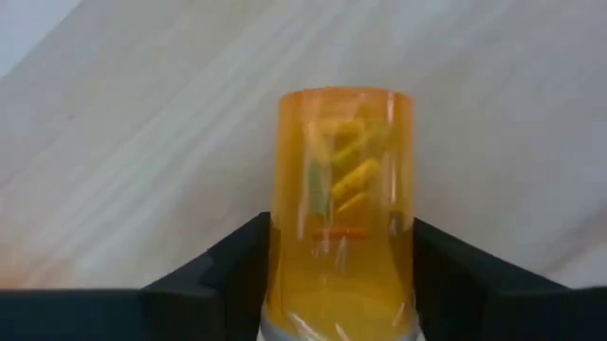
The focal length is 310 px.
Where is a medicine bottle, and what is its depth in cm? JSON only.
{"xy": [343, 218], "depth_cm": 8.0}
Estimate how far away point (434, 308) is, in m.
0.078
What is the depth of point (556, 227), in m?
0.122
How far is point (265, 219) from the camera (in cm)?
10.0
